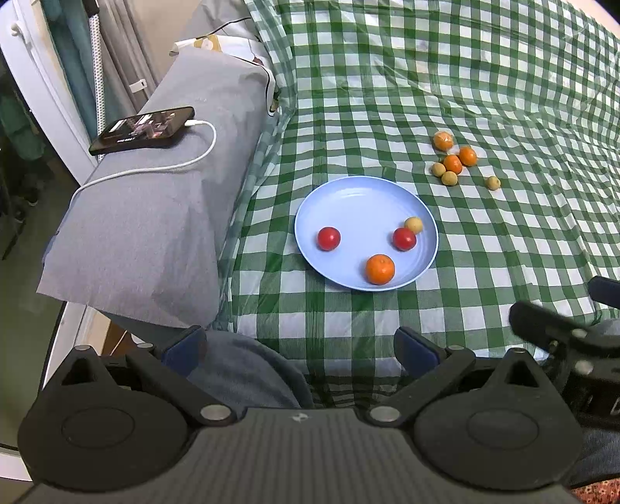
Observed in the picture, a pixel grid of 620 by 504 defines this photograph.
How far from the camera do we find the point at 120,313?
220 millimetres

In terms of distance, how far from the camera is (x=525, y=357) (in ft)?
0.24

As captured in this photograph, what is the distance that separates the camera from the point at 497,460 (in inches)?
1.42

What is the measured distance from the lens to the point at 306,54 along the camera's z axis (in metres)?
0.55

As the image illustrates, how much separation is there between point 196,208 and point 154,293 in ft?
0.36

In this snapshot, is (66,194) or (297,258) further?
(66,194)

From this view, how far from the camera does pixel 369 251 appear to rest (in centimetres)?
37.8

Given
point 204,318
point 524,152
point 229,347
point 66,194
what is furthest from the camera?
point 66,194

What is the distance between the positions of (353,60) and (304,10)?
0.562 feet

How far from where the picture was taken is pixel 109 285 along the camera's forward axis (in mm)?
217

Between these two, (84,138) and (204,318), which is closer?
(204,318)

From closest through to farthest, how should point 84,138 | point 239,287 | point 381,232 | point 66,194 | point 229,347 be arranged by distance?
point 229,347, point 239,287, point 381,232, point 84,138, point 66,194

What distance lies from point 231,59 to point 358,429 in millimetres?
595

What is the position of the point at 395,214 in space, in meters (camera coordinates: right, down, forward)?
(0.137, -0.066, 0.406)

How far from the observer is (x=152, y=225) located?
26.0 centimetres

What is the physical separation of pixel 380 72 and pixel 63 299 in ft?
2.40

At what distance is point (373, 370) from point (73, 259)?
13.63 inches

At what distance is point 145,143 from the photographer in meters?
0.30

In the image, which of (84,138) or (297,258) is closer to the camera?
(297,258)

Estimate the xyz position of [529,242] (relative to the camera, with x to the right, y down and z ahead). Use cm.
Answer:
(37.3, -2.6, 36.3)

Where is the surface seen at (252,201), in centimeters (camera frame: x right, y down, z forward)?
(-8.0, -9.1, 44.7)

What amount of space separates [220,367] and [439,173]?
0.46m

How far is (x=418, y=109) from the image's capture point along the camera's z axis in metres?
0.56
